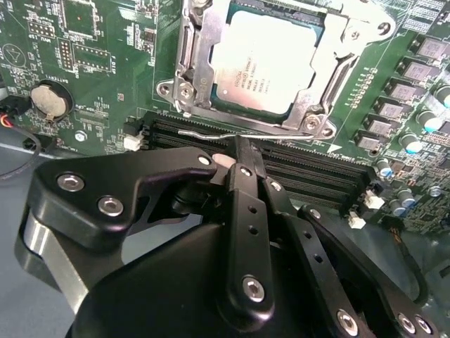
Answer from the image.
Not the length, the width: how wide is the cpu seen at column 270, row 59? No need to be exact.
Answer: To grasp the cpu seen at column 270, row 59, the gripper must open about 0.05 m.
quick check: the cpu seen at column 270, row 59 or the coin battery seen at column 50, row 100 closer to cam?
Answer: Between the cpu seen at column 270, row 59 and the coin battery seen at column 50, row 100, the lens is nearest to the cpu.
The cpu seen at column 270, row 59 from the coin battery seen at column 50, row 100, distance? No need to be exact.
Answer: The Euclidean distance from the cpu seen at column 270, row 59 to the coin battery seen at column 50, row 100 measures 0.13 m.
